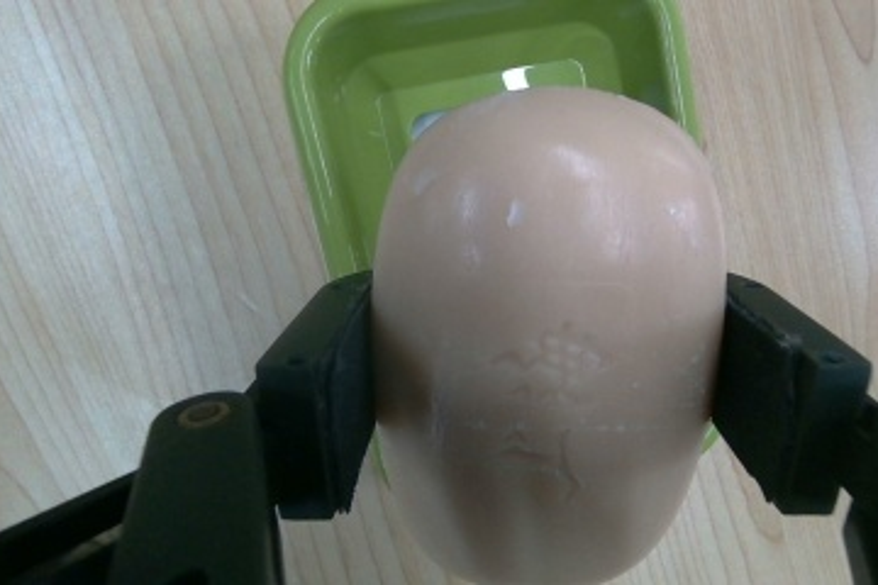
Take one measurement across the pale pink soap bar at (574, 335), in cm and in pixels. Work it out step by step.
Physical span ≈ 5.5 cm
Edges: (374, 335), (718, 335)
Apparent span = 718 - 374 = 344 px
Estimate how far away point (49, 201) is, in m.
0.14
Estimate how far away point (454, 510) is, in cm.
8.5
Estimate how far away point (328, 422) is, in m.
0.07
